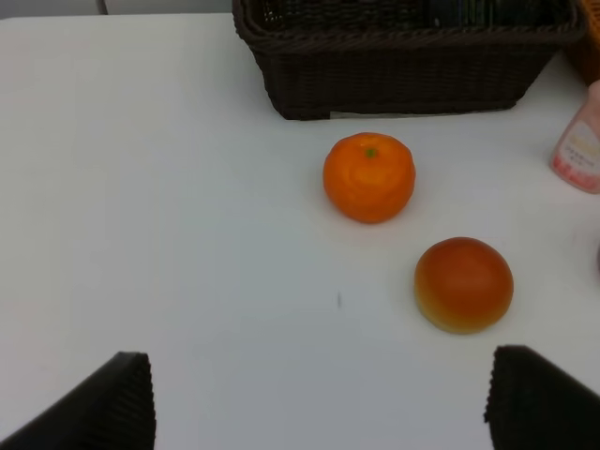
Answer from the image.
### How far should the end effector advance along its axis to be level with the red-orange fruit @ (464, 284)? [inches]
8.3 in.

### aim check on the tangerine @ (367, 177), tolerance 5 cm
no

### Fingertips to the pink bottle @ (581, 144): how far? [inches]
approx 14.9 in

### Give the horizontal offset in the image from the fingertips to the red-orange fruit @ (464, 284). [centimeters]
Close to 9.7 cm to the right.

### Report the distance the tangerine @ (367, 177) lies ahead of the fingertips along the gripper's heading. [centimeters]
29.0 cm along the approach axis.

